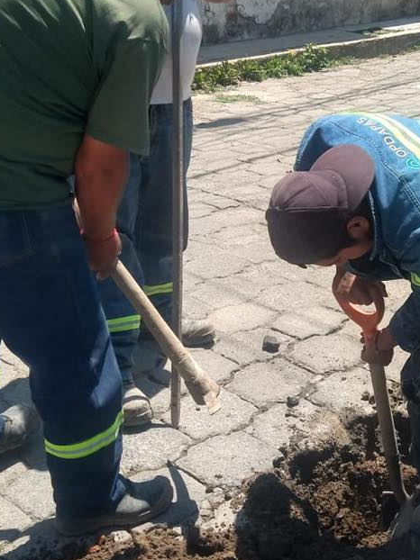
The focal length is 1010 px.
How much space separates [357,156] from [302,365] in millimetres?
1593

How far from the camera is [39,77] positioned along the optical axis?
2440 mm

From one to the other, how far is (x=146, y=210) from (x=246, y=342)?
723 millimetres

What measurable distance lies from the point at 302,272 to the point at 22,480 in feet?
6.49

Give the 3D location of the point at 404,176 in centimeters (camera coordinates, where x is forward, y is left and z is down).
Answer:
(248, -49, -26)

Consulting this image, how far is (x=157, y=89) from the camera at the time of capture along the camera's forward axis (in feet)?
11.8

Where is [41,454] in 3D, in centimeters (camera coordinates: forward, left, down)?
(349, 56, 59)

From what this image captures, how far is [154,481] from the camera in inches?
122

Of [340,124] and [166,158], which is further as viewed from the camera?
[166,158]

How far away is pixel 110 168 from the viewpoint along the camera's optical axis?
8.36 feet

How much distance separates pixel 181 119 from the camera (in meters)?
3.61

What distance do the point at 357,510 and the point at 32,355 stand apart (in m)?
1.19

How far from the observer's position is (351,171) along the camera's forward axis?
2440mm

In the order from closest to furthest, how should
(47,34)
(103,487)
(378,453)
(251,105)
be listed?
(47,34), (103,487), (378,453), (251,105)

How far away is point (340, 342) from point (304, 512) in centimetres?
115

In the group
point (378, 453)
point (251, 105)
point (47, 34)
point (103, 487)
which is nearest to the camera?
point (47, 34)

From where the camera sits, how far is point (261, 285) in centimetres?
474

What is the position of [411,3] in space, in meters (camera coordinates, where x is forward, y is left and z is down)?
(12.75, -2.60, -3.60)

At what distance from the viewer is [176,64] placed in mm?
3516

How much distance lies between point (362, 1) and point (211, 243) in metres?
7.82

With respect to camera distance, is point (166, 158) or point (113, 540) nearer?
point (113, 540)

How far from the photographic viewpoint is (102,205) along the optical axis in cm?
263

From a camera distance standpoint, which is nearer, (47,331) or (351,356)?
(47,331)
